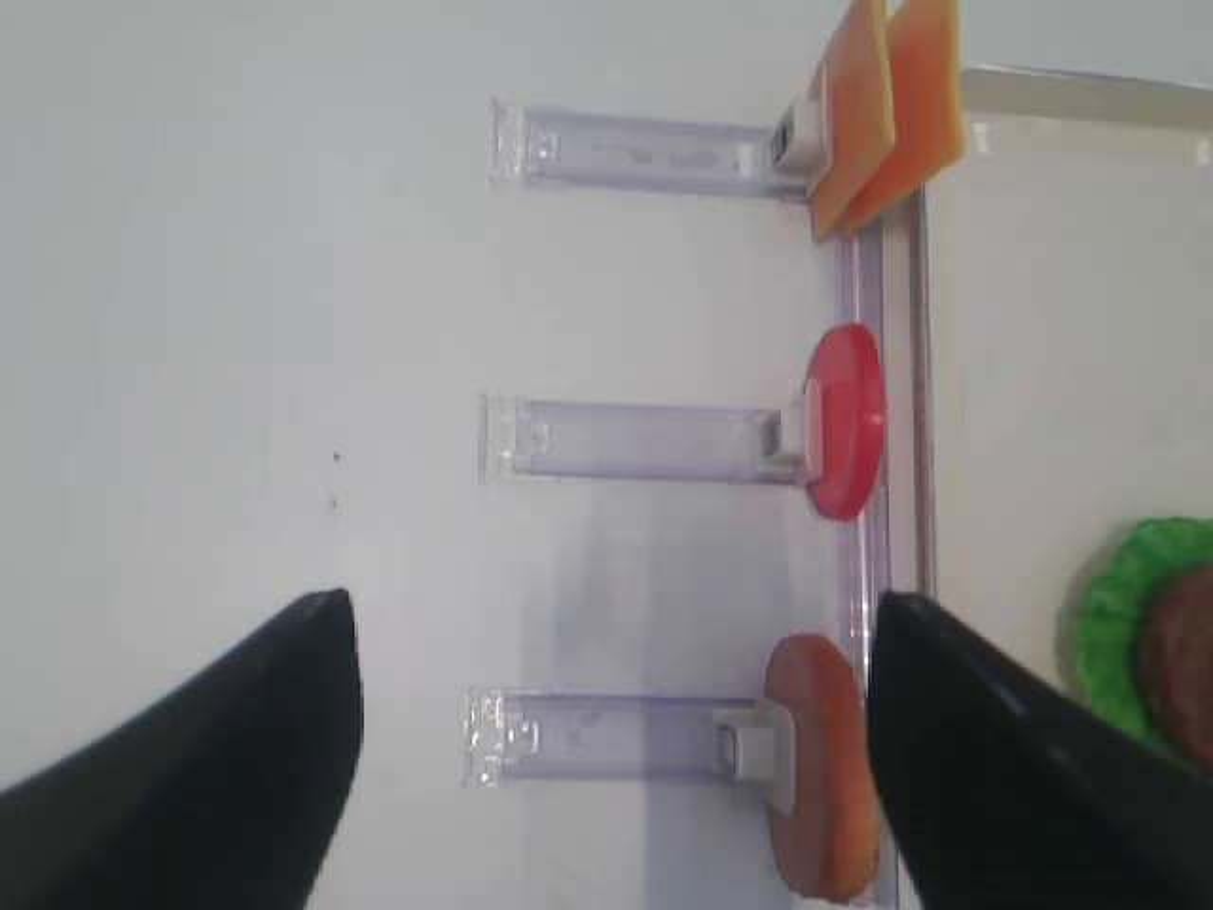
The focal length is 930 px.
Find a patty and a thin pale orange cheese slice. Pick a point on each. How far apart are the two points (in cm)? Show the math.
Patty: pixel (1177, 626), depth ~ 39.2 cm
Thin pale orange cheese slice: pixel (923, 29), depth ~ 38.2 cm
Difference in the image plane ~ 26.9 cm
Depth difference = 39.2 - 38.2 = 1.0 cm
Total distance = sqrt(difference in the image plane**2 + depth difference**2) = sqrt(26.9**2 + 1.0**2) = 26.9 cm
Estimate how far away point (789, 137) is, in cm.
41.9
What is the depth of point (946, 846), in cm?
9.7
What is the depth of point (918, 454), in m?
0.435
